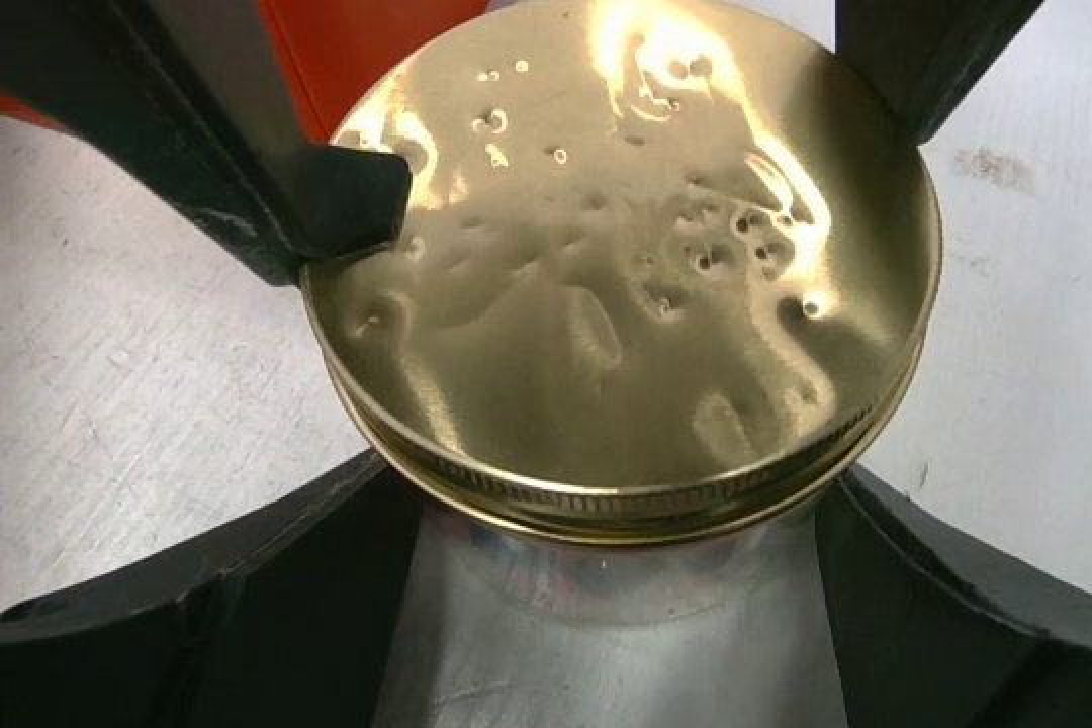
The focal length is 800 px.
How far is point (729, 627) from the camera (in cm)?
14.2
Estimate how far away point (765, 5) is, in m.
0.218
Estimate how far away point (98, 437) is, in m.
0.153
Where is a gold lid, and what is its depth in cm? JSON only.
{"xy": [650, 296], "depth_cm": 9.2}
